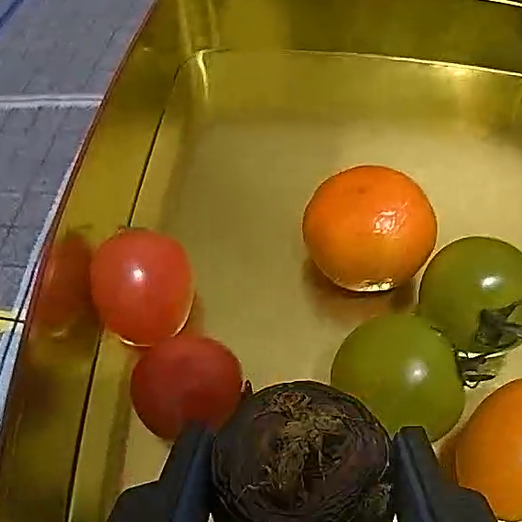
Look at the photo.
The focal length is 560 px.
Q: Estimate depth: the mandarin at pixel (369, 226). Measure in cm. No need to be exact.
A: About 16 centimetres from the camera.
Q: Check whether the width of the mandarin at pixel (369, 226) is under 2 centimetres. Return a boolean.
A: false
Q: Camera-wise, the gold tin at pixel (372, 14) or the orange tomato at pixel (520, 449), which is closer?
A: The orange tomato is closer to the camera.
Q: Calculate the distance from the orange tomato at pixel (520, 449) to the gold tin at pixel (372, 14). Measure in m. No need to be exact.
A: Straight line: 0.18 metres.
